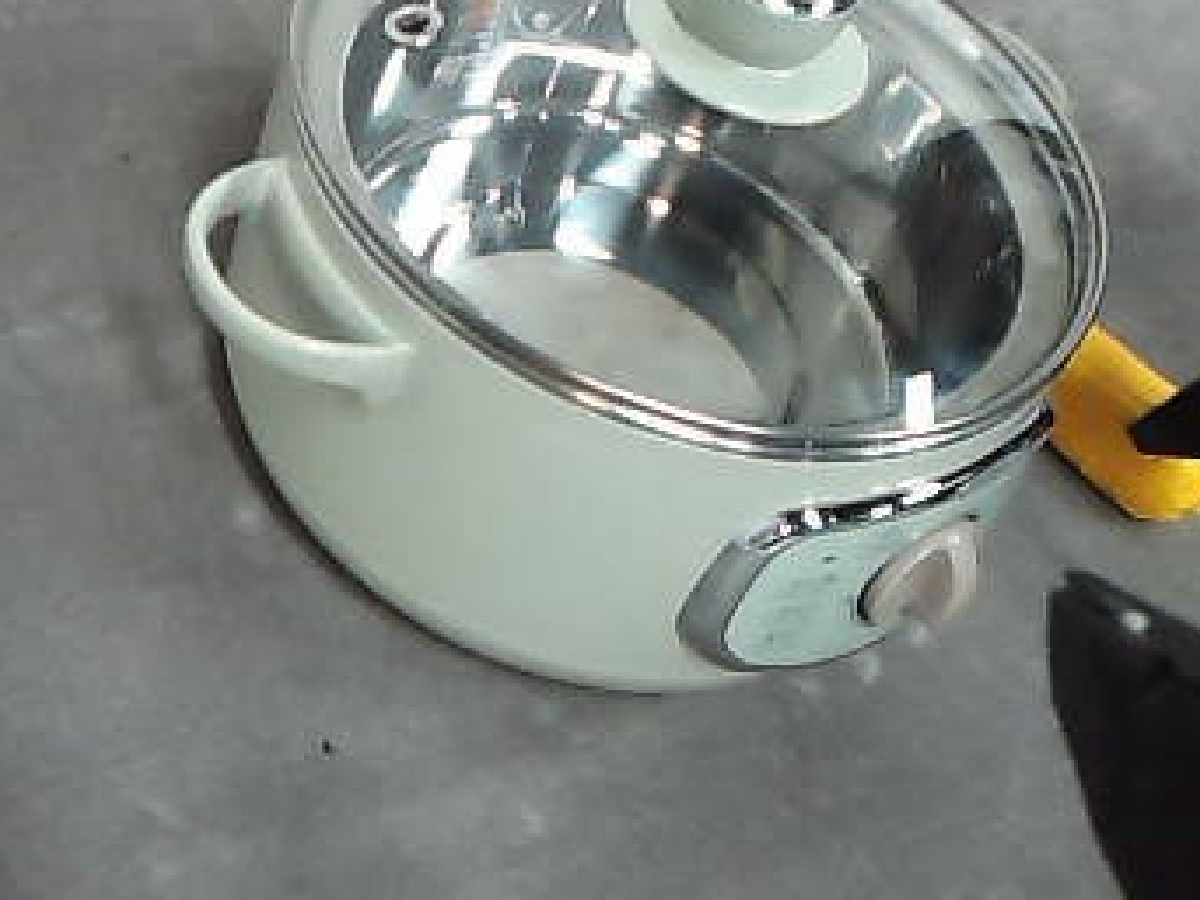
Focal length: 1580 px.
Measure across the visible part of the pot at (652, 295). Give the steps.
True size ≈ 21.6 cm
Edges: (273, 96), (1015, 467)
Size in pixels = √((1015 - 273)² + (467 - 96)²) = 830 px
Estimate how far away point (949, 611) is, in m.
0.42
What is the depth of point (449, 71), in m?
0.50
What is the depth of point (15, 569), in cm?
45.8
